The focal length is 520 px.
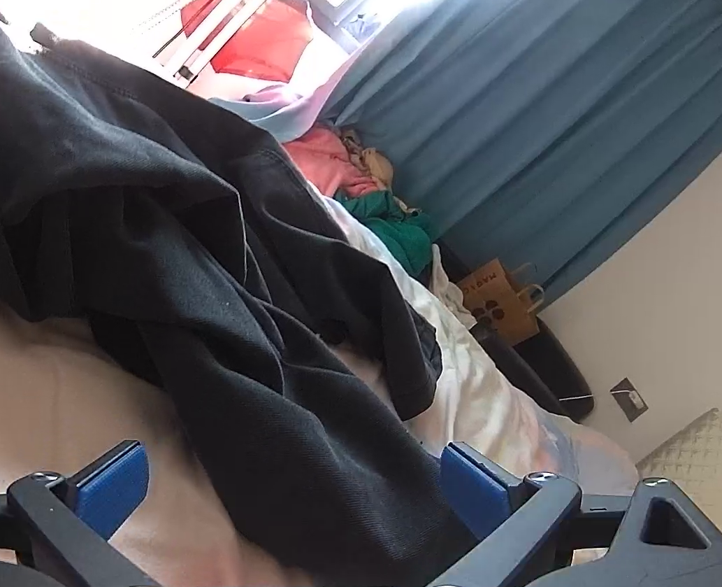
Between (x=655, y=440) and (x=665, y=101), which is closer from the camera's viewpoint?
(x=655, y=440)

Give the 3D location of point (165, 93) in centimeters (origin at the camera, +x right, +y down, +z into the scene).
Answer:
(-19.8, -21.3, 49.1)

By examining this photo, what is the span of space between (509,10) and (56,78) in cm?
167.9

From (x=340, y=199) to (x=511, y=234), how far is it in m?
0.978

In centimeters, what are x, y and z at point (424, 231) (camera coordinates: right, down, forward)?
(19.6, -19.0, 158.1)

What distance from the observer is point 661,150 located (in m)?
1.998

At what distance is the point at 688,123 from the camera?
6.358 feet

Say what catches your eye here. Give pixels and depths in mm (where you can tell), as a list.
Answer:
- teal curtain [570, 117]: 1840 mm
- black garment [67, 186]: 207 mm
- white duvet [466, 368]
- paper bag [501, 299]: 1949 mm

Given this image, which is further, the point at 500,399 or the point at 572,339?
the point at 572,339

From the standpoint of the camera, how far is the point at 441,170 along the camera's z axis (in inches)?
75.10

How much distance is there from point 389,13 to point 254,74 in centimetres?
54.7

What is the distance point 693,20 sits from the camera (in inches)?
66.41

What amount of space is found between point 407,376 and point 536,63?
1.644m

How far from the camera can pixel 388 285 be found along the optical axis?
52.4cm

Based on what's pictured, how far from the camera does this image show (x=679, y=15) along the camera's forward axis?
1656 mm

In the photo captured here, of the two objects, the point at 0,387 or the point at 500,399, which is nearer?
the point at 0,387

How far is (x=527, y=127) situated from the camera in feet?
6.114

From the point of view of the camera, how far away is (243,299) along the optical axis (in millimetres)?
314
